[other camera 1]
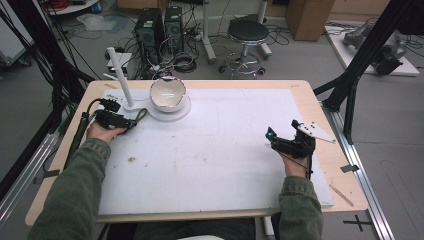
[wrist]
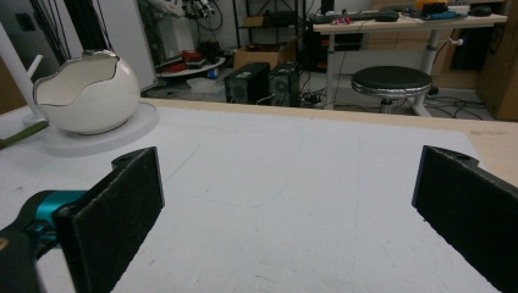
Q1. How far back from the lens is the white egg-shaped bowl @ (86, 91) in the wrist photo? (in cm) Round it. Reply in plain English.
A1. The distance from the camera to the white egg-shaped bowl @ (86, 91) in the wrist photo is 33 cm.

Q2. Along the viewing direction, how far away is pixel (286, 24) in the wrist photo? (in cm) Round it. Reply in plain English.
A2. The z-distance from the camera to pixel (286, 24) in the wrist photo is 274 cm.

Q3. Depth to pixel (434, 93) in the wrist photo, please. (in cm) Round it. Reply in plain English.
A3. Pixel (434, 93) in the wrist photo has a depth from the camera of 206 cm.

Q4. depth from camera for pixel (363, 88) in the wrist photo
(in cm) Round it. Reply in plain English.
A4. Relative to the camera, pixel (363, 88) in the wrist photo sits at a depth of 111 cm.

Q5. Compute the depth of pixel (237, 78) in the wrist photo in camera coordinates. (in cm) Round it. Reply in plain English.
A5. From where the picture was taken, pixel (237, 78) in the wrist photo is about 166 cm away.

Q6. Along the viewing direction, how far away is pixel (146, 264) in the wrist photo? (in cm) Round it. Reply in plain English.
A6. The estimated depth of pixel (146, 264) in the wrist photo from the camera is 20 cm.

